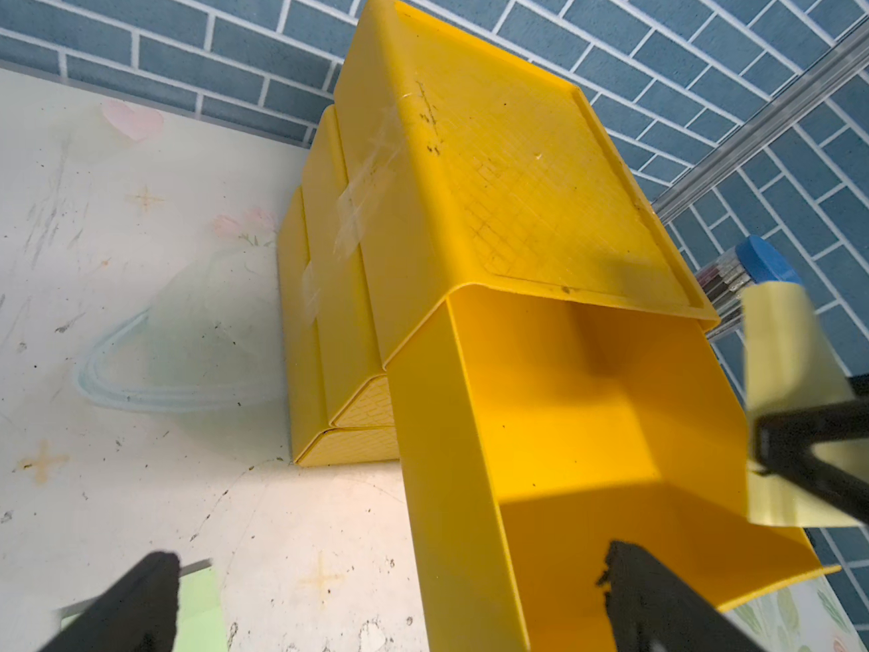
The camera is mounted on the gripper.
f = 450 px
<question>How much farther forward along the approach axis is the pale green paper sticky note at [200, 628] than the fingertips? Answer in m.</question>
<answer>Around 0.090 meters forward.</answer>
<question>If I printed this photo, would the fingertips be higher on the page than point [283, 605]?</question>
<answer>Yes.</answer>
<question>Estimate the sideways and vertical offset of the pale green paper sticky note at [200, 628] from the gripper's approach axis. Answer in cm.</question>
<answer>It's 11.1 centimeters left and 18.8 centimeters down.</answer>
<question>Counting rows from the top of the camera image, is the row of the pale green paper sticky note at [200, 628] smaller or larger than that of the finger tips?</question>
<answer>The row number is larger for the pale green paper sticky note at [200, 628].</answer>
